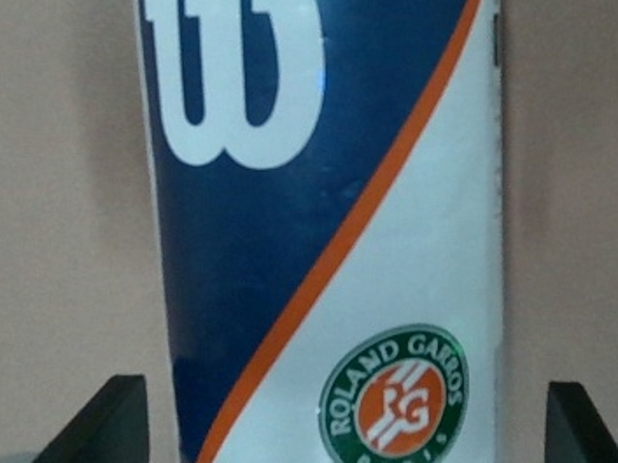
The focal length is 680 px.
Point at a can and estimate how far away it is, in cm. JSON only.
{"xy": [324, 170], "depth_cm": 11.0}
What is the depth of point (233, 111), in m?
0.110
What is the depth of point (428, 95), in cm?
11.2
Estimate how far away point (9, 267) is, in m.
0.189
